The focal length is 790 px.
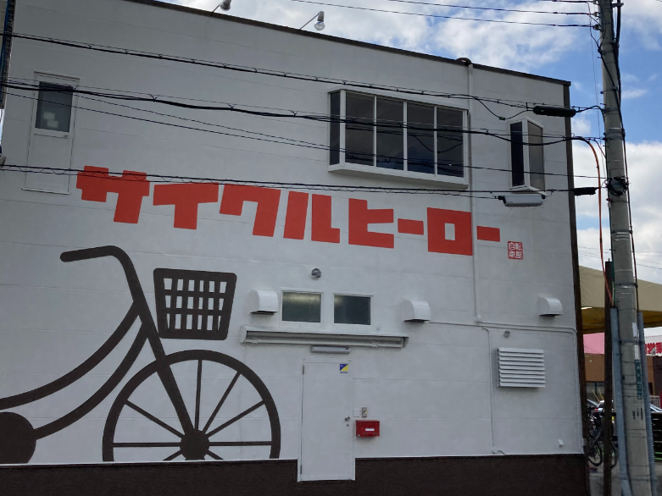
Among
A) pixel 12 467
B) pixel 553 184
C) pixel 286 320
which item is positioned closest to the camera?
pixel 12 467

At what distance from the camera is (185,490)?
40.9ft

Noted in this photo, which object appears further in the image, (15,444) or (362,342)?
(362,342)

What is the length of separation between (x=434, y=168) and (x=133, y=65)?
597 centimetres

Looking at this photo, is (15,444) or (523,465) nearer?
(15,444)

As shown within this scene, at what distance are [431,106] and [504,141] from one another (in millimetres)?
1751

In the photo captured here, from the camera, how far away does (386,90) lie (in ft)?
49.4

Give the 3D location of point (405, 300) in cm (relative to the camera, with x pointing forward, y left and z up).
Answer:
(1450, -137, -96)

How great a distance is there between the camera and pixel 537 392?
15.4 meters

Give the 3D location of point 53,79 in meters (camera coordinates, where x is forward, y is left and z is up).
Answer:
(12.67, 4.46, 2.72)

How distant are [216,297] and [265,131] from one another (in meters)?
3.08

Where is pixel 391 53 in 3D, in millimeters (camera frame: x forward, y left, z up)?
(15215, -1178, 3807)

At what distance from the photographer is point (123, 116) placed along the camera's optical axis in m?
13.0

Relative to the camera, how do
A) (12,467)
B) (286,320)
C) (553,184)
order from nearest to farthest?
(12,467), (286,320), (553,184)

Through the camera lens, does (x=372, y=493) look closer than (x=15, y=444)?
No

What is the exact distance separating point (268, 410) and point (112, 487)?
2.65 meters

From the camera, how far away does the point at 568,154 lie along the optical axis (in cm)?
1652

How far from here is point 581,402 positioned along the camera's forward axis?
51.7 feet

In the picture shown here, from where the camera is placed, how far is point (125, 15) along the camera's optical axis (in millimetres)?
13210

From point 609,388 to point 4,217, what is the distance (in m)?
11.3

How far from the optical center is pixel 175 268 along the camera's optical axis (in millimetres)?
12972

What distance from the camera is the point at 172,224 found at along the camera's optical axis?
13050mm

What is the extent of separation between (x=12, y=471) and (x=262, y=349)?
162 inches
